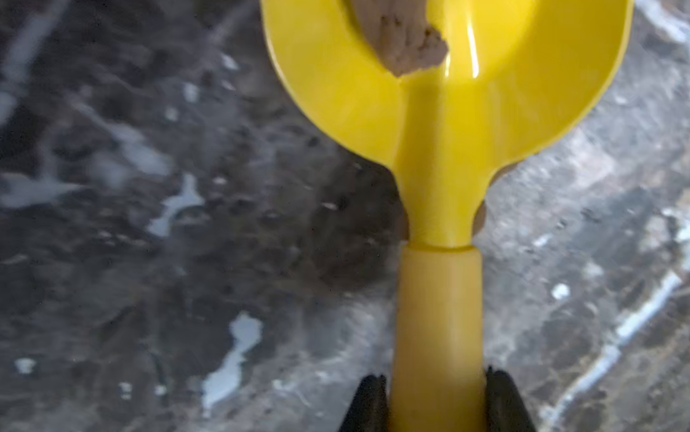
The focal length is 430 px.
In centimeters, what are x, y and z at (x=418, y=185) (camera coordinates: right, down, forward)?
(1.5, -0.6, 8.3)

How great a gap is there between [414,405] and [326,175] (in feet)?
0.19

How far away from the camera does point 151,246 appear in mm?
127

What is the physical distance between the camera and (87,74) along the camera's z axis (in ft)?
0.37

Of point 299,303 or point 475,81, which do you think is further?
point 299,303

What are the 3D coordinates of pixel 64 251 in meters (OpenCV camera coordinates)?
(-0.071, 0.007, 0.130)

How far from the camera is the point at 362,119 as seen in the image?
0.09 metres

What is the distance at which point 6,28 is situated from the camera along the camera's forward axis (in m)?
0.11

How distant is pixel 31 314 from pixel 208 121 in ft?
0.23

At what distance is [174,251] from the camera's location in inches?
5.00

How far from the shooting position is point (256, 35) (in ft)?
0.34

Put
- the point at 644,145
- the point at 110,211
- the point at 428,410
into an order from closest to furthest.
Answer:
the point at 428,410 → the point at 644,145 → the point at 110,211

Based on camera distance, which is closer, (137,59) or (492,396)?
(492,396)

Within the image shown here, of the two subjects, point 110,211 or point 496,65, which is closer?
point 496,65

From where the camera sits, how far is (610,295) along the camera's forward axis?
118mm

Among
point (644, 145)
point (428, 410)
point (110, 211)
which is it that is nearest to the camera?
point (428, 410)

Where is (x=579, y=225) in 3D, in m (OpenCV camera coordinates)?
(0.066, 0.003, 0.112)

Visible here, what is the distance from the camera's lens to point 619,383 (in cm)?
12.7

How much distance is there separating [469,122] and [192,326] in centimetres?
9.5

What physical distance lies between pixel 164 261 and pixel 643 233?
0.437 feet

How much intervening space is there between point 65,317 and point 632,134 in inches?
6.33

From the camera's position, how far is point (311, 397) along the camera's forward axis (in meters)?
0.14

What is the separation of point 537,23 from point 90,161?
11.3 centimetres
